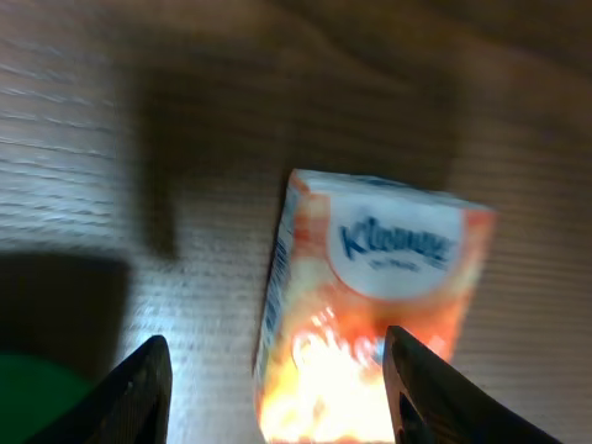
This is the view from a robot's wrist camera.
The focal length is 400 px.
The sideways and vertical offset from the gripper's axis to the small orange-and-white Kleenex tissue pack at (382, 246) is 1.1 inches right and 1.0 inches up.
